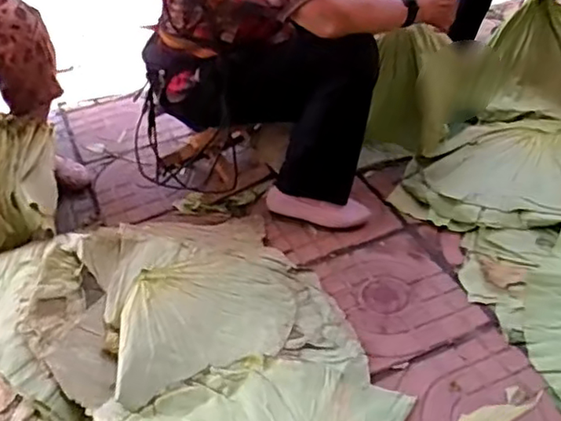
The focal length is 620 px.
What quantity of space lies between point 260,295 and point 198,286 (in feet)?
0.378

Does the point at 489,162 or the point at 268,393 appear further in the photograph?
the point at 489,162

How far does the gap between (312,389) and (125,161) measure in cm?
92.5

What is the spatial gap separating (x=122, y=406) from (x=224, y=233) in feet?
1.717

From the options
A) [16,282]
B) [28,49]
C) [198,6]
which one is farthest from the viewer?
[28,49]

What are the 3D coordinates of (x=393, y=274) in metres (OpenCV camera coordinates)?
(0.235, 0.133, 1.286)

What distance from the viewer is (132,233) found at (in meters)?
1.237

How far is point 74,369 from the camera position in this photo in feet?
3.327

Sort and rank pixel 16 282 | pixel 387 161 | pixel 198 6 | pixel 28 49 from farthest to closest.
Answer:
pixel 387 161
pixel 28 49
pixel 198 6
pixel 16 282

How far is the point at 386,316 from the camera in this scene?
1193 millimetres

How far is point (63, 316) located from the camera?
105.8 centimetres

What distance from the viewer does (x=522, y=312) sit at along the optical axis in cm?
116.4

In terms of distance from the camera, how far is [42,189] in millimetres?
1316

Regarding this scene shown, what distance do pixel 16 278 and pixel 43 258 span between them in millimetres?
60

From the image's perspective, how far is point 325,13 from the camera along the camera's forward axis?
1.134 m

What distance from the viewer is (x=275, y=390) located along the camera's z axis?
3.274 ft

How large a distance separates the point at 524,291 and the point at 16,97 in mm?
1165

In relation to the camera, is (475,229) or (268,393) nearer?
(268,393)

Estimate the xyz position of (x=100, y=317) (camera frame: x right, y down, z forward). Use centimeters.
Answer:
(-30.9, 18.5, 108.4)

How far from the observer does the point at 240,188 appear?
152.3 centimetres

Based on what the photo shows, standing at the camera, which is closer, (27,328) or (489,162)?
(27,328)

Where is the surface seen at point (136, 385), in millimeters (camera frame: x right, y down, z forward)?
(-222, 271, 973)

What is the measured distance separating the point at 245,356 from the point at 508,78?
109.2 cm
